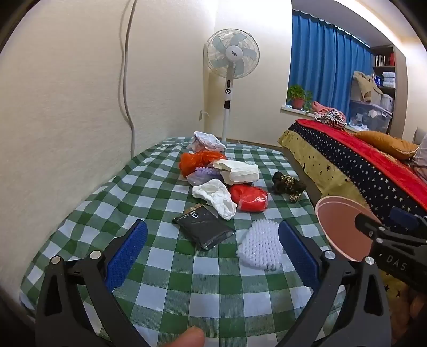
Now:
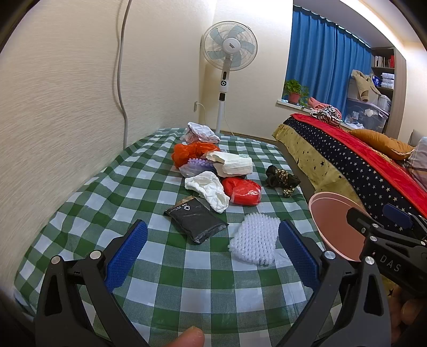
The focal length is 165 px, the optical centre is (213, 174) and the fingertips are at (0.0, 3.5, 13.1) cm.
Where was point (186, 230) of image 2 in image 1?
[194, 237]
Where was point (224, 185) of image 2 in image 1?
[231, 192]
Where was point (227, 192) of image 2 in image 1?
[234, 199]
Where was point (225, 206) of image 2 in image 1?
[232, 213]
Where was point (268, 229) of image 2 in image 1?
[275, 235]
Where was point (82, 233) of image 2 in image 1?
[92, 241]
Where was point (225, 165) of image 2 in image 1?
[231, 172]
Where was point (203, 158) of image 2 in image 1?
[210, 166]
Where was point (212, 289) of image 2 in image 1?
[220, 294]
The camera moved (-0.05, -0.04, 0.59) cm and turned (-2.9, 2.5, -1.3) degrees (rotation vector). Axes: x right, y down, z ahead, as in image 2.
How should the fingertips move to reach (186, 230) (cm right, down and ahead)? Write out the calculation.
In image 1: (194, 237)
Lens distortion: small
With the camera's turn undone = (194, 237) rotated by (2.9, -2.5, 1.3) degrees = (186, 227)
Disparity in y = 227 − 230 = -3 px, too small to triangulate
Depth by eye ≈ 22.7 cm
Right of the camera ≈ -4.0 cm
Down from the camera ≈ 8.2 cm
From the fingertips = (right, down, depth) − fingertips = (-4.0, 8.2, 22.7) − (0.0, 3.5, 13.1) = (-4.0, 4.7, 9.6) cm
Between the fingers? no
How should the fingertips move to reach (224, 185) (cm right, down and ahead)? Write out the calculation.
In image 1: (231, 192)
Lens distortion: small
With the camera's turn undone = (231, 192) rotated by (2.9, -2.5, 1.3) degrees = (223, 184)
Disparity in x = 223 − 224 = -1 px, too small to triangulate
Depth by eye ≈ 32.0 cm
Right of the camera = (x − centre x) × depth ÷ focal length = (224 − 213) × 32.0 ÷ 165 = 2.1 cm
Down from the camera = (y − centre y) × depth ÷ focal length = (185 − 174) × 32.0 ÷ 165 = 2.1 cm
From the fingertips = (right, down, depth) − fingertips = (2.1, 2.1, 32.0) − (0.0, 3.5, 13.1) = (2.1, -1.4, 18.9) cm
Between the fingers? no
